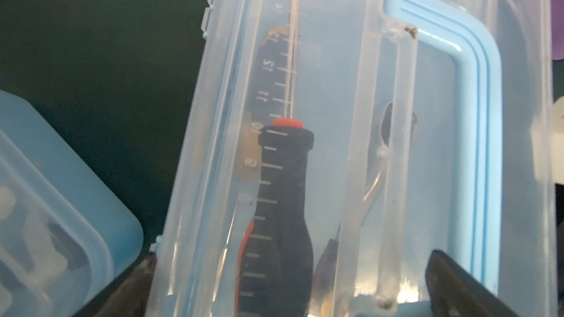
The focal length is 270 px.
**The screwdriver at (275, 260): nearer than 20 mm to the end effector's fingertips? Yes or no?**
Yes

